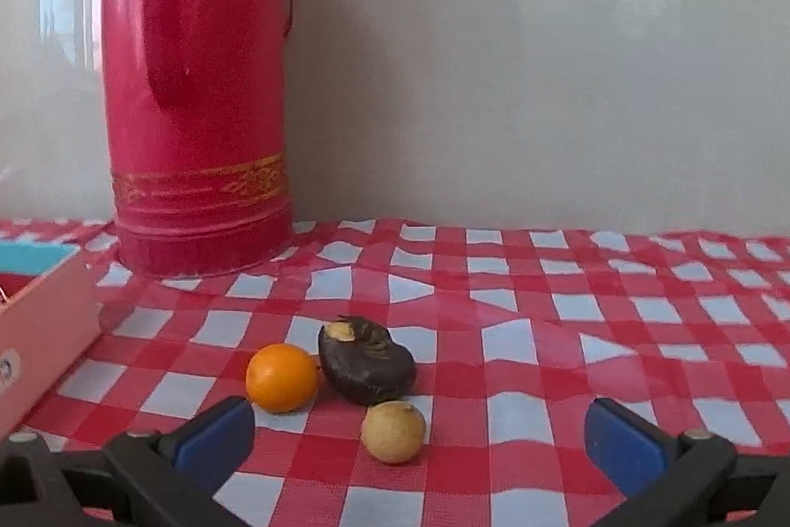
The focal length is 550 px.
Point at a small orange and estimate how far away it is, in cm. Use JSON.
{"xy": [282, 373], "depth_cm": 22.7}
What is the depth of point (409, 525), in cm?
18.1
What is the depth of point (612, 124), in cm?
45.6
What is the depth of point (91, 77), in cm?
45.3
